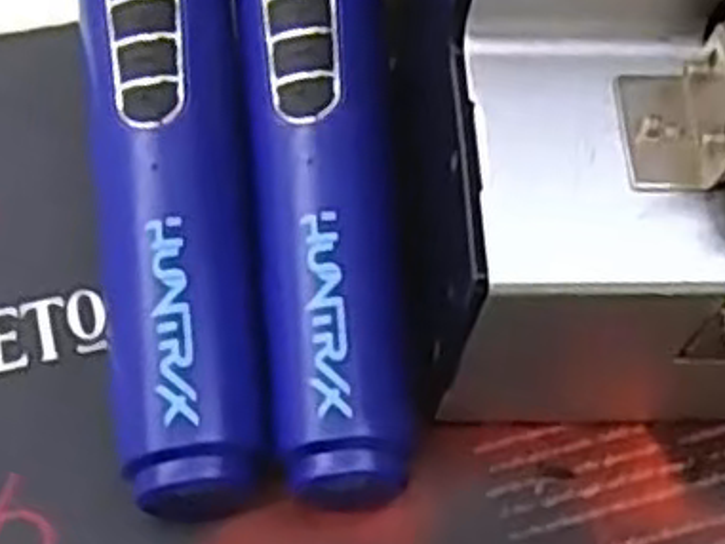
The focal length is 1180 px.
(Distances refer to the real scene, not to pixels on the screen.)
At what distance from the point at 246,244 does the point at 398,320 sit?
40mm

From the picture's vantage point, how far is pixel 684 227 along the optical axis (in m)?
0.223

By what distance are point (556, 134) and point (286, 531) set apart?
0.360 feet

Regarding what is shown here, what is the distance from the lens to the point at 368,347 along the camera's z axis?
0.853 feet

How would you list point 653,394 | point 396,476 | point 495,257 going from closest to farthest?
point 495,257 → point 396,476 → point 653,394

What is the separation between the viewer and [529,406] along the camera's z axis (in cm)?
28.7

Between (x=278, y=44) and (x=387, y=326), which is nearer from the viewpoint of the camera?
(x=387, y=326)

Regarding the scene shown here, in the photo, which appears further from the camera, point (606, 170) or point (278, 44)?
point (278, 44)

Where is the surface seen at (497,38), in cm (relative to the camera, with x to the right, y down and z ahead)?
(2.7, -4.7, 23.4)

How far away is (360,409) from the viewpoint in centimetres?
25.6

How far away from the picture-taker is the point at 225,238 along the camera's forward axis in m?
0.272

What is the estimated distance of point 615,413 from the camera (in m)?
0.287

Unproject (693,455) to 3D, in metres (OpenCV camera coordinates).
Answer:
(0.078, 0.043, 0.285)

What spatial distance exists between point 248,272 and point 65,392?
54mm

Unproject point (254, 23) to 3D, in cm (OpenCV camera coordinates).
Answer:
(-2.8, -6.3, 29.6)

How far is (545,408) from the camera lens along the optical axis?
28.7 cm

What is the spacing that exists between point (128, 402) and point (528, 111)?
107mm

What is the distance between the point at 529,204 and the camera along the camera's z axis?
0.728 ft

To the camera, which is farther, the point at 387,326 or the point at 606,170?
the point at 387,326

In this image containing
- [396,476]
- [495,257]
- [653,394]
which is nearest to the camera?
[495,257]

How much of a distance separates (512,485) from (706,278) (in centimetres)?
8.2

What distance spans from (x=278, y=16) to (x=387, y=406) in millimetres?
103

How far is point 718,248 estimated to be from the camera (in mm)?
221
